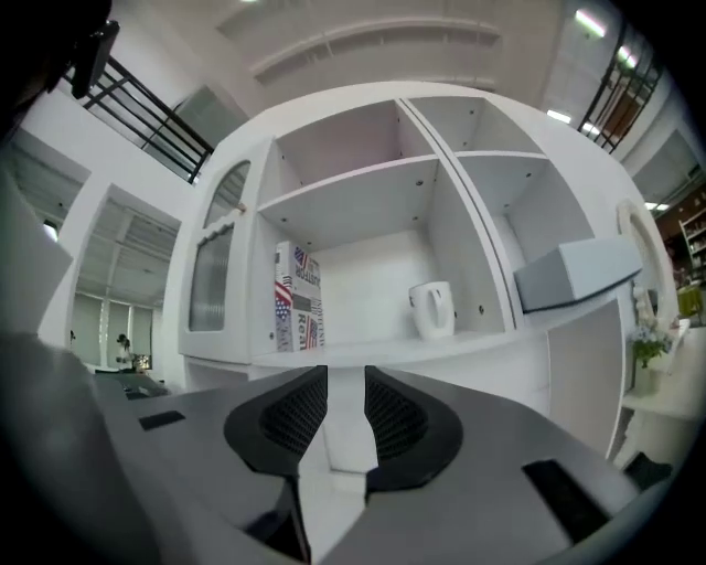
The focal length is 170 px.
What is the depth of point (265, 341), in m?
0.293
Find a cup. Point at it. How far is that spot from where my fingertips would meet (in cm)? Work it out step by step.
Where the fingertips would meet: pixel (341, 360), depth ~ 10.7 cm
Cup: pixel (432, 309), depth ~ 25.8 cm
Ahead = object depth - fingertip depth = 25.8 - 10.7 = 15.1 cm
Right of the fingertips ~ 14.0 cm
Down from the fingertips ~ -0.8 cm
Distance = sqrt(ahead**2 + right**2 + down**2) = sqrt(15.1**2 + 14.0**2 + (-0.8)**2) = 20.6 cm
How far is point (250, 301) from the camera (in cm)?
28.4
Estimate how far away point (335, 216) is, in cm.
39.7
